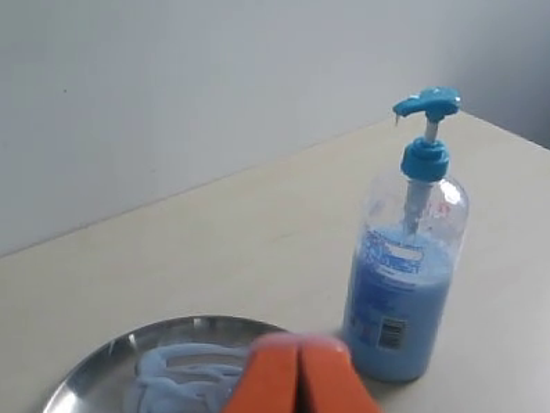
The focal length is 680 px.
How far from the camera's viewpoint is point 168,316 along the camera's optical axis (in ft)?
2.140

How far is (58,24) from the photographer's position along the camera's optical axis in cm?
62.9

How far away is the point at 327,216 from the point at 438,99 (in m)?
0.324

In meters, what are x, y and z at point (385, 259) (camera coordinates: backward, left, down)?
(-0.533, -0.087, 0.042)

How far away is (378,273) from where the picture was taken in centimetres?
54.1

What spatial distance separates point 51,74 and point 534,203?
1.924ft

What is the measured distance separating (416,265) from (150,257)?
31.5 centimetres

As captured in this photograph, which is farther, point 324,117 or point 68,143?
point 324,117

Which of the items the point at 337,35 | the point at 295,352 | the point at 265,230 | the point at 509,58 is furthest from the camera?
the point at 509,58

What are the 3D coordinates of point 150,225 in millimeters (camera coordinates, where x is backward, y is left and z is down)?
(-777, 141, 21)

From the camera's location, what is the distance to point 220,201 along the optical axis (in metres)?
0.824

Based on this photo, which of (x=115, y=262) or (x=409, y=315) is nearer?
(x=409, y=315)

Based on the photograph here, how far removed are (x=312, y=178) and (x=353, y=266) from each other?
12.47 inches

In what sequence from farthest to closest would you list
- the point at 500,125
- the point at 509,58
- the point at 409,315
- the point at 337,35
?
the point at 500,125, the point at 509,58, the point at 337,35, the point at 409,315

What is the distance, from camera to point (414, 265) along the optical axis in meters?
0.527

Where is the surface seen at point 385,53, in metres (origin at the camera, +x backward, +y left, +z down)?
(-0.953, -0.155, -0.214)

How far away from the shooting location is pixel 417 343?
1.887ft

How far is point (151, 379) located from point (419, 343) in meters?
0.230

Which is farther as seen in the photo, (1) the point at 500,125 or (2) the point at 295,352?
(1) the point at 500,125

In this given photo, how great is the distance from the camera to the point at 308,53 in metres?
0.855

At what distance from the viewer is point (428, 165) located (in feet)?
1.669

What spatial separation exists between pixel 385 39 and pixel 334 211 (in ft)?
0.908

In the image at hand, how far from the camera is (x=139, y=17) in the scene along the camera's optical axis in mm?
678
